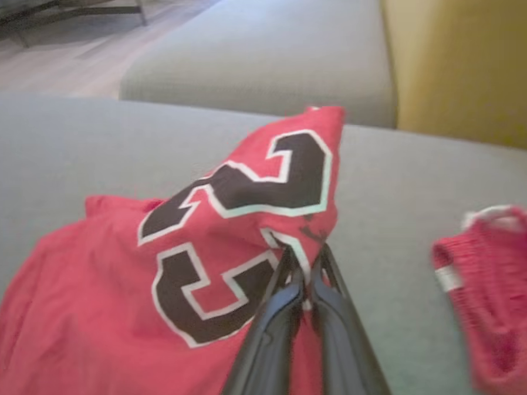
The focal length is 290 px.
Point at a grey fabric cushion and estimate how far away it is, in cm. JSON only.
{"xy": [278, 53], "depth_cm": 56.3}
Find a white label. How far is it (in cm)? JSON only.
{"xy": [448, 277], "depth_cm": 19.9}
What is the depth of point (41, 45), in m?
1.663
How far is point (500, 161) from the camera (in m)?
0.325
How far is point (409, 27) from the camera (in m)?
0.562
